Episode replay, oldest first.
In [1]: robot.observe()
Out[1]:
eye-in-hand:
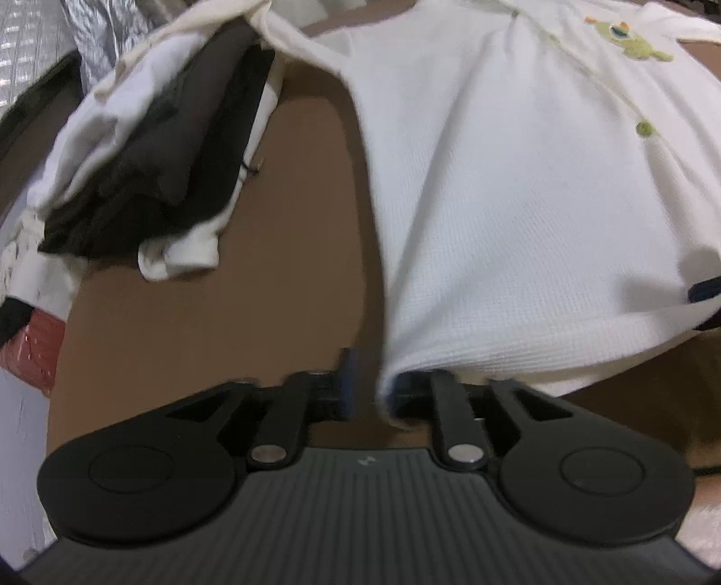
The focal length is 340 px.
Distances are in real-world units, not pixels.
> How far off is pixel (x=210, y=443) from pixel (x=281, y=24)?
48.7 cm
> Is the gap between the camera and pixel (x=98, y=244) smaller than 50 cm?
yes
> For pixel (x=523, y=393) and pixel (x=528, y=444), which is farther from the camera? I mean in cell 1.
pixel (x=523, y=393)
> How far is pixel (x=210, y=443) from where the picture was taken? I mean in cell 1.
6.1 cm
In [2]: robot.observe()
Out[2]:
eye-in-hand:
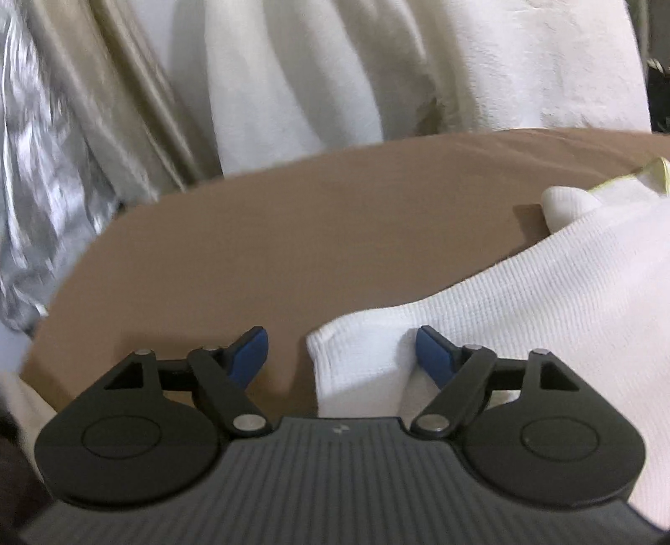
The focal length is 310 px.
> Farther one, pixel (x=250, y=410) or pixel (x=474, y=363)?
pixel (x=474, y=363)
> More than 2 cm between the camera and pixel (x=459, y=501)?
yes
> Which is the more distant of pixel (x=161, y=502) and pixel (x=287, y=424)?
pixel (x=287, y=424)
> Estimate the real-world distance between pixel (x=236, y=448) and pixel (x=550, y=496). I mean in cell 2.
6.2 cm
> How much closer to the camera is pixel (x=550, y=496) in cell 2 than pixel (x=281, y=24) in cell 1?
29.2 cm
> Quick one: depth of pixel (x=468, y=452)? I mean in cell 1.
6.1 cm
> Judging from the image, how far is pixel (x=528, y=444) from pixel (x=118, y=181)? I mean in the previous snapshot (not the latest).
34.4 cm
